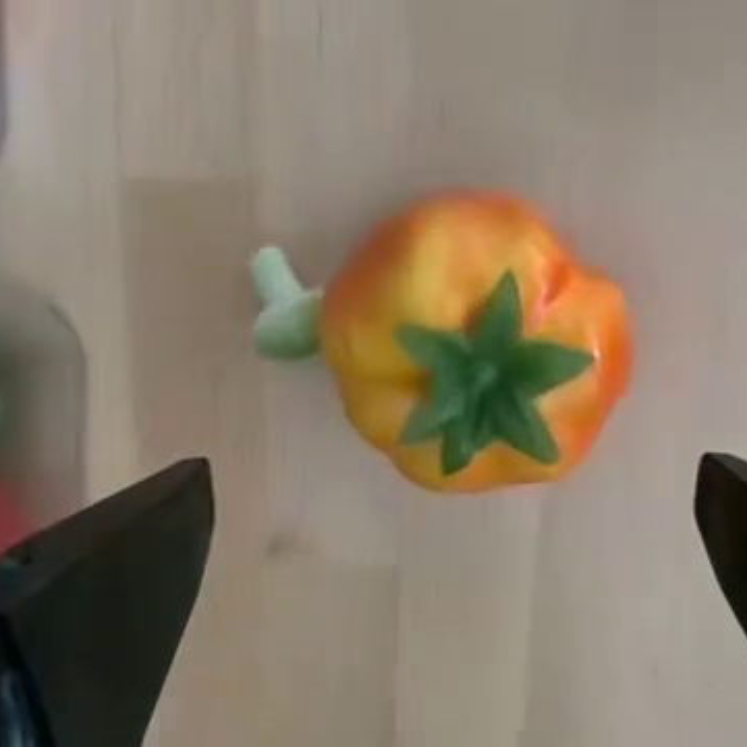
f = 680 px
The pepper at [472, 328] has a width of 7.6cm.
